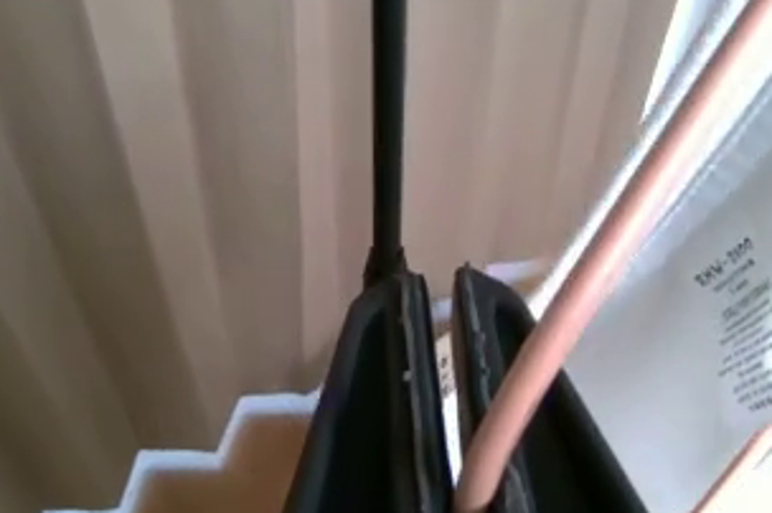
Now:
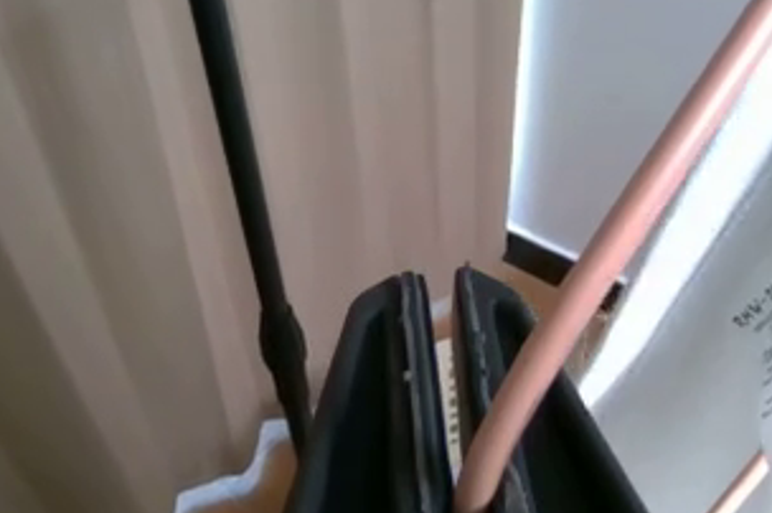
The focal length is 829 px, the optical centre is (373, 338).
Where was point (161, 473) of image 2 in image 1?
[229, 378]
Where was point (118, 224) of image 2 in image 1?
[234, 124]
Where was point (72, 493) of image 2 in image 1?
[141, 375]
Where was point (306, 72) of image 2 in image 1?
[452, 2]
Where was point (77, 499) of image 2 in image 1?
[145, 381]
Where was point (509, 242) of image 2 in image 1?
hidden
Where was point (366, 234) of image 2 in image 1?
[476, 179]
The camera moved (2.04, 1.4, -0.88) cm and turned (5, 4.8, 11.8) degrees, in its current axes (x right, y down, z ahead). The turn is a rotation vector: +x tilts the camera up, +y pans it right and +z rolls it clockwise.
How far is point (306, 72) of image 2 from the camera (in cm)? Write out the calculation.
Match in image 1: (452, 2)
Lens distortion: small
Without the rotation = (452, 2) rotated by (-5, -4.8, -11.8) degrees = (321, 82)
Shift in x = 321 − 306 = 15 px
Pixels from centre = 321 − 373 = -52 px
Depth = (focal length × move right − pixels from centre × move ahead) ÷ shift = (829 × 2.04 − (-52) × (-0.88)) ÷ 15 = (1691.16 − 45.76) ÷ 15 = 1645.4 ÷ 15 = 109.7 cm
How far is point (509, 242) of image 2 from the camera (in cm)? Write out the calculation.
Match in image 1: hidden, so can't triangulate
Depth ≈ 185.3 cm
